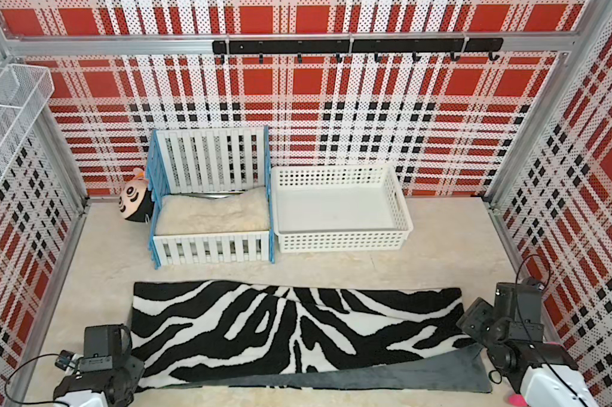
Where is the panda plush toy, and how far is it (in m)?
(135, 202), 1.115 m
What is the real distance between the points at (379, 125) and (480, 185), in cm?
37.4
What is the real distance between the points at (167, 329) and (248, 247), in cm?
26.7
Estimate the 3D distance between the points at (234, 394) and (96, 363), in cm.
31.3
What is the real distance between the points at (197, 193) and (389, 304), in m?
0.631
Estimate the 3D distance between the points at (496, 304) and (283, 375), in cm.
42.8
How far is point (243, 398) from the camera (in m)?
0.880
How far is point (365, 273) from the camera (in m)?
1.087
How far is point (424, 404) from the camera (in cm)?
87.6
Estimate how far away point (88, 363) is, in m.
0.676
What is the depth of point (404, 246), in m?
1.102
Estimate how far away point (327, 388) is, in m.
0.884
